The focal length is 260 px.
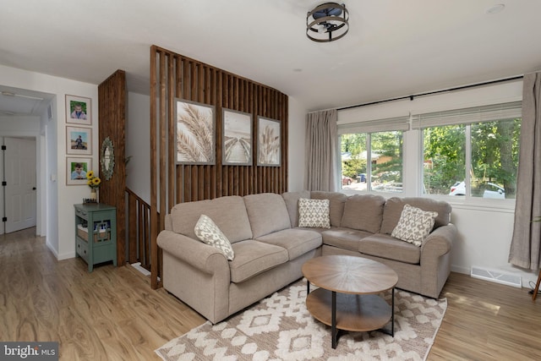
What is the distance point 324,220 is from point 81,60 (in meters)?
3.59

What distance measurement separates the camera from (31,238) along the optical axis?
473 centimetres

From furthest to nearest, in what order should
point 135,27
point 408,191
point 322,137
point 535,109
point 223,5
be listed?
point 322,137 > point 408,191 > point 535,109 > point 135,27 > point 223,5

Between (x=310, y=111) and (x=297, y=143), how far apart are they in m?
0.68

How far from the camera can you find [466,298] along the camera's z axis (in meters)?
2.62

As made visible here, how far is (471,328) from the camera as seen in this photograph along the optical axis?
212 cm

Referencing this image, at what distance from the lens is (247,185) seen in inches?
144

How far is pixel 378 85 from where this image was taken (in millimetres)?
3543

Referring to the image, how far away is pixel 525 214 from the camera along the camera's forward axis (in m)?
2.85

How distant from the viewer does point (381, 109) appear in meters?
4.05

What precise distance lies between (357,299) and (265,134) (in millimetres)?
2548

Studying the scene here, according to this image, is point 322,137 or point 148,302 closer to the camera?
point 148,302

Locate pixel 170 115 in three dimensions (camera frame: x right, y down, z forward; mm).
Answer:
(-1072, -696, 2770)

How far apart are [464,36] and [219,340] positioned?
10.6ft

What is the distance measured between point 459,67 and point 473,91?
63 cm

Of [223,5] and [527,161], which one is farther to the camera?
[527,161]

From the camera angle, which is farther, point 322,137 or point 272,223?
point 322,137

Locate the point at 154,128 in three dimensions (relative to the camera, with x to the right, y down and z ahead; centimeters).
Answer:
(-121, -55, 270)

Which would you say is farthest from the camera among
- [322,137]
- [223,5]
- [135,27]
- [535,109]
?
[322,137]

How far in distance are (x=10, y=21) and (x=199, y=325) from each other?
9.69 ft

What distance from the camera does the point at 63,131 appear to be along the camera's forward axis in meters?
3.57

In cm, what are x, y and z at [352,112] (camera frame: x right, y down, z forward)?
(138, -113, 434)

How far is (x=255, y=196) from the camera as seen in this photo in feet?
11.3
